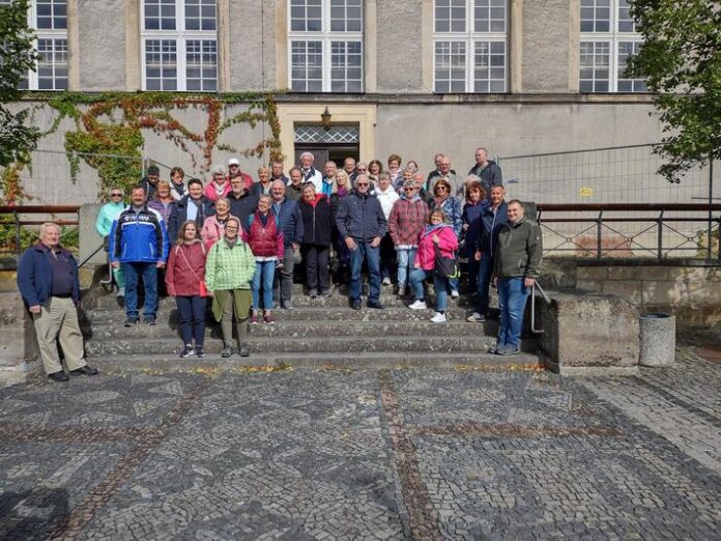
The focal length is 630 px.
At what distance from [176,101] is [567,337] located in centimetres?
1060

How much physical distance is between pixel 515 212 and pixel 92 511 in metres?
5.63

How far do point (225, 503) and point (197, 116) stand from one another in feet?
38.8

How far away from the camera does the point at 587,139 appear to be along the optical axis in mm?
14789

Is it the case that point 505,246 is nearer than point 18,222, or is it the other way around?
point 505,246

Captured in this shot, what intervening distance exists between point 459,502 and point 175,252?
5.08m

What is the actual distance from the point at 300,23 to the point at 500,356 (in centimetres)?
1019

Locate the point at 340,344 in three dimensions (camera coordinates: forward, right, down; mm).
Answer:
(8117, -259, 948)

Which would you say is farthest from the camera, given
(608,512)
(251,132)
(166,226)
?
(251,132)

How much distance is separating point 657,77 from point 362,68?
7844 mm

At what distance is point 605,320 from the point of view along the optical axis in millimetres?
7520

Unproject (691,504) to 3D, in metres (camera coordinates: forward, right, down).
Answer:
(4.05, 2.12, 1.49)

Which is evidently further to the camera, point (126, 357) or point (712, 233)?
point (712, 233)

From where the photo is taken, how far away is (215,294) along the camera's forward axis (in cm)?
782

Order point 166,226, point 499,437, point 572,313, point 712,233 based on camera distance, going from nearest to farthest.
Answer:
point 499,437 < point 572,313 < point 166,226 < point 712,233

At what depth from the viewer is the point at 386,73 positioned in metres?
14.5

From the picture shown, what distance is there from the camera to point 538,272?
7.72 meters

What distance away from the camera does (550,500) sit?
4121mm

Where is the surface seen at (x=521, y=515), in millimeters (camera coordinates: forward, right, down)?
(3910, 993, 1511)

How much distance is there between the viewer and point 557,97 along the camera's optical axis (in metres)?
14.6

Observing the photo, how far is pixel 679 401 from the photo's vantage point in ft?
20.9

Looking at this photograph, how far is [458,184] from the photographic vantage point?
9.97m
